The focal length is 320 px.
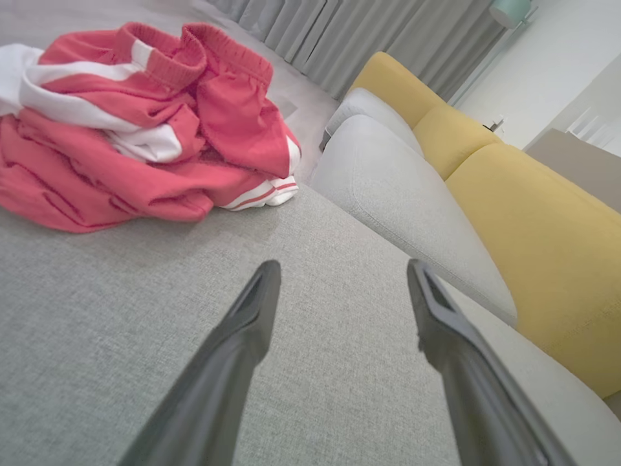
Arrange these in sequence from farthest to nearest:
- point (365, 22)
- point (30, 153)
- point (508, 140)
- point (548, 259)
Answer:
1. point (365, 22)
2. point (508, 140)
3. point (548, 259)
4. point (30, 153)

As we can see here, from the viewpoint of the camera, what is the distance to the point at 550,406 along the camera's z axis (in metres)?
0.348

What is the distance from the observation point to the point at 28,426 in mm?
129

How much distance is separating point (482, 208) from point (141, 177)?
4.195 ft

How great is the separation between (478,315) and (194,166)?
0.427 metres

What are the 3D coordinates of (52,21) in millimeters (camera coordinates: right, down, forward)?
(-912, -747, 1175)

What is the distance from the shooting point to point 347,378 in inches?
8.68

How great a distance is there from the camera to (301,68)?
11.463 ft

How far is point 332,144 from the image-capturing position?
1282 mm

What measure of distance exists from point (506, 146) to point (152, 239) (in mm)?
1646

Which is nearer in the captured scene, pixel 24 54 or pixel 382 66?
pixel 24 54

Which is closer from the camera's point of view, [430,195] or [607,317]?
[607,317]

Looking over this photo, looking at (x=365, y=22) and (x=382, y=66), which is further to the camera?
(x=365, y=22)

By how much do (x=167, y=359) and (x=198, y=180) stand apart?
0.378ft

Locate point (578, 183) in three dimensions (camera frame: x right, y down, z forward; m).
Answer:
(1.152, -0.218, 1.230)

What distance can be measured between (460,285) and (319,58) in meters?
3.396

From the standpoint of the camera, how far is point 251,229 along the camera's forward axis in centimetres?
28.7

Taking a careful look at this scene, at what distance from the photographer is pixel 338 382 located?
0.702 feet

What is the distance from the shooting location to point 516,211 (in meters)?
1.022

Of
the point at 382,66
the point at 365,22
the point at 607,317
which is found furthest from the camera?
the point at 365,22

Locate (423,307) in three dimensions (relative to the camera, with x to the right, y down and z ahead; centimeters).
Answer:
(3.1, 2.0, 8.2)

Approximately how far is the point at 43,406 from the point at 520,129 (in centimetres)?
232.3

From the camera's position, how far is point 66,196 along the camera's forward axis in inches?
7.68
